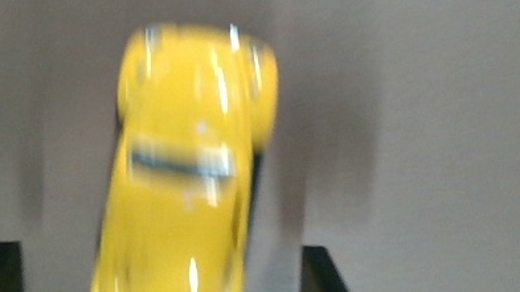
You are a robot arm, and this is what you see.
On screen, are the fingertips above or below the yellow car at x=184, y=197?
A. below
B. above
A
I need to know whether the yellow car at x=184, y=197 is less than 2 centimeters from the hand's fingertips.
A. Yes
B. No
B
